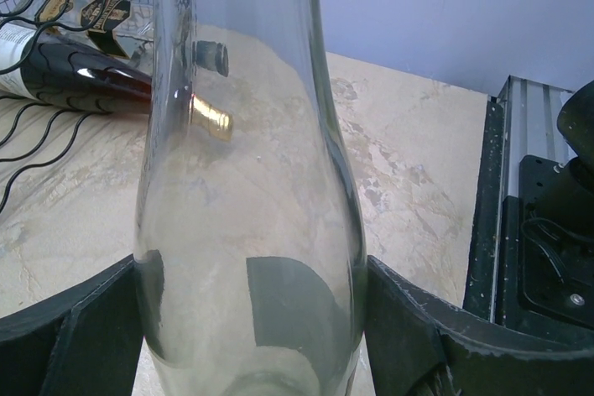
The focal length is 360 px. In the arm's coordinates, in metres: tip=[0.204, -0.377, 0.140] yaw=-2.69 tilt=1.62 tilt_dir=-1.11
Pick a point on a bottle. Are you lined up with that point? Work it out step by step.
Bottle: pixel (67, 75)
Spot straight below the gripper: (258, 377)
Error right in the picture: about -0.211 m
Error up in the picture: about 0.271 m
Picture right, in the arm's axes = (cos(yaw), sin(yaw)) = (cos(-2.69), sin(-2.69)) = (-0.900, -0.436)
Picture up, in the arm's axes = (-sin(yaw), cos(yaw)) = (0.436, -0.900)
Move = error right * picture right + error up * picture up = -0.211 * (-0.900, -0.436) + 0.271 * (0.436, -0.900) = (0.308, -0.152) m
Target = tip + move = (0.204, -0.377) + (0.308, -0.152) = (0.512, -0.529) m
Distance to move = sqrt(0.308^2 + (-0.152)^2) = 0.343 m
Lined up (within 0.02 m)? 0.343 >= 0.02, so no
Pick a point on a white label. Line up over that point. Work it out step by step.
White label: pixel (15, 35)
Spot straight below the gripper: (258, 377)
Error right in the picture: about -0.268 m
Error up in the picture: about 0.301 m
Picture right, in the arm's axes = (cos(yaw), sin(yaw)) = (cos(-2.69), sin(-2.69)) = (-0.900, -0.436)
Picture up, in the arm's axes = (-sin(yaw), cos(yaw)) = (0.436, -0.900)
Move = error right * picture right + error up * picture up = -0.268 * (-0.900, -0.436) + 0.301 * (0.436, -0.900) = (0.372, -0.154) m
Target = tip + move = (0.204, -0.377) + (0.372, -0.154) = (0.576, -0.531) m
Distance to move = sqrt(0.372^2 + (-0.154)^2) = 0.403 m
Already lined up (within 0.02 m)? 0.403 >= 0.02, so no
